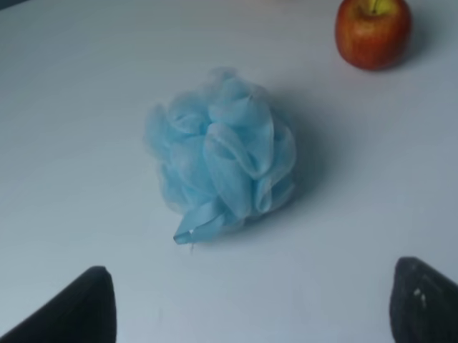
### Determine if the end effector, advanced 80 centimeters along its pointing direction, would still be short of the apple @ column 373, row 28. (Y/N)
N

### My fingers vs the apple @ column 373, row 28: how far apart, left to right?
14 centimeters to the right.

